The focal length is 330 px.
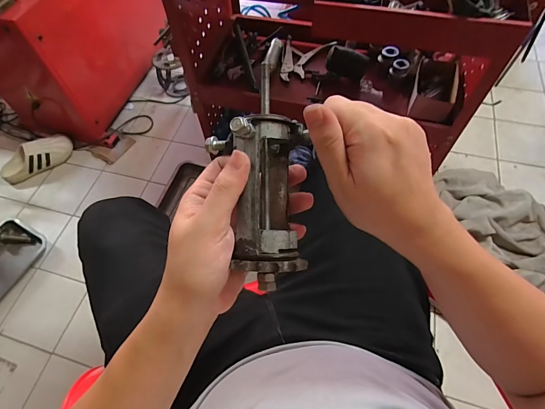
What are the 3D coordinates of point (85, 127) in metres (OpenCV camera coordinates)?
(-0.706, -0.291, 1.192)

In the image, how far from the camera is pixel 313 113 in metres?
0.211

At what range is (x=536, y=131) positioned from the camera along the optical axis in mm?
1132

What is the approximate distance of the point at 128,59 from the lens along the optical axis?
1336 millimetres

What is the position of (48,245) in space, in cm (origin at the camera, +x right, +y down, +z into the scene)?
(-71.8, 13.1, 101.9)

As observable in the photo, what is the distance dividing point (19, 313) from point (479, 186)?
1430mm

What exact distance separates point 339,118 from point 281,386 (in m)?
0.247

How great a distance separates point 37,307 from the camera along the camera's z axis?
94.0cm

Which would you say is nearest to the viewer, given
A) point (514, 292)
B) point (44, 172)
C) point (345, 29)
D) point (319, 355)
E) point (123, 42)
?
point (514, 292)

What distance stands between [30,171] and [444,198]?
1416 mm

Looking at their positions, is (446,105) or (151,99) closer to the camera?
(446,105)

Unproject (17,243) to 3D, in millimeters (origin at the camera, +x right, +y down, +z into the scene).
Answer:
(-837, 128, 1039)

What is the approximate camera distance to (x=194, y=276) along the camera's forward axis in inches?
8.26

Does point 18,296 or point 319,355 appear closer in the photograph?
point 319,355

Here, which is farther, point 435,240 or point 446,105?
point 446,105

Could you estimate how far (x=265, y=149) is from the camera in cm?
24.7

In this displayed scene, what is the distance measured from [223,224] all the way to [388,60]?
0.802 m

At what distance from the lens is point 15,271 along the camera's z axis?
0.995 metres

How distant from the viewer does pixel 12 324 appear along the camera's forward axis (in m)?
0.920

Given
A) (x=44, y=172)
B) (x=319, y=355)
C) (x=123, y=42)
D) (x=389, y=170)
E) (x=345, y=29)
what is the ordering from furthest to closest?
1. (x=123, y=42)
2. (x=44, y=172)
3. (x=345, y=29)
4. (x=319, y=355)
5. (x=389, y=170)

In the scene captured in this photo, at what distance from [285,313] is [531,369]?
0.244m

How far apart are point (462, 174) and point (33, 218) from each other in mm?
1412

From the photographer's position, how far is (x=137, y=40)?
1.307 meters
